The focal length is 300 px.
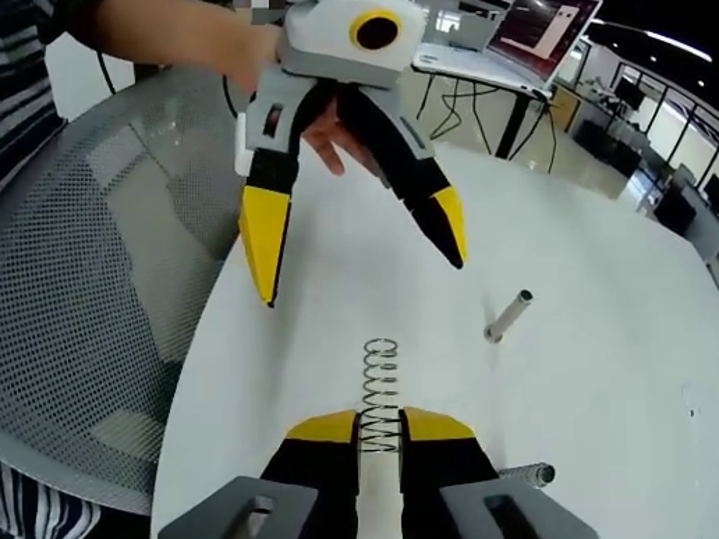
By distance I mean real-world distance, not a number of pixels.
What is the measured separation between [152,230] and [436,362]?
10.38 inches

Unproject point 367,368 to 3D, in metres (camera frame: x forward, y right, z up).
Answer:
(0.195, 0.005, -0.068)

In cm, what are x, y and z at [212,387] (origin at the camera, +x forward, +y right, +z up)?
(17.7, -10.4, -8.2)

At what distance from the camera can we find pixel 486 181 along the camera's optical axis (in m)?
0.402

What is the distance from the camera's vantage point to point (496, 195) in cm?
38.0

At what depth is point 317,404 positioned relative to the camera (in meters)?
0.180

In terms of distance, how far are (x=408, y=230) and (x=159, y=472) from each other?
1.020 feet

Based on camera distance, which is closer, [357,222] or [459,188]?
[357,222]

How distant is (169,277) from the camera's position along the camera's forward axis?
8.83 inches

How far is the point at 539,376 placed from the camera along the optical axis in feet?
0.667

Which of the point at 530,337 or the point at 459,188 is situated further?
the point at 459,188

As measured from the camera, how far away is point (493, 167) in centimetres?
44.2

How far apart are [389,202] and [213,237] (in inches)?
7.73

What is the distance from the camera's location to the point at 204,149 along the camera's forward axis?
0.893 ft

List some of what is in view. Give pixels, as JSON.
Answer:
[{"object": "spring", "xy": [379, 397]}, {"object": "laptop", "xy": [532, 31]}, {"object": "grey mesh chair", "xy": [53, 304]}]

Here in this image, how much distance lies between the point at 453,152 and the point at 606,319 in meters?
0.350

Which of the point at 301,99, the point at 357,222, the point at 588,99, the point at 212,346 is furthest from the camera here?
the point at 588,99

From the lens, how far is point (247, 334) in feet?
0.682
